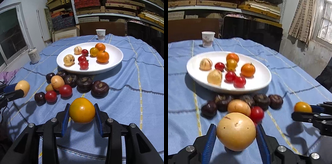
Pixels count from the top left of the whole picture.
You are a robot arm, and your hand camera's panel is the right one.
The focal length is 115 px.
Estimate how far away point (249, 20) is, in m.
1.272
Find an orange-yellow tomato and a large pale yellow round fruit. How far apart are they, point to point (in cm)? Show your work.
Orange-yellow tomato: pixel (302, 107), depth ~ 18.8 cm
Large pale yellow round fruit: pixel (236, 131), depth ~ 10.6 cm
Gap across the image ~ 12.6 cm
Depth gap = 18.8 - 10.6 = 8.2 cm
Straight-line distance = sqrt(gap across the image**2 + depth gap**2) = sqrt(12.6**2 + 8.2**2) = 15.0 cm
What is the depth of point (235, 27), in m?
1.265
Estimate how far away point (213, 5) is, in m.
1.056
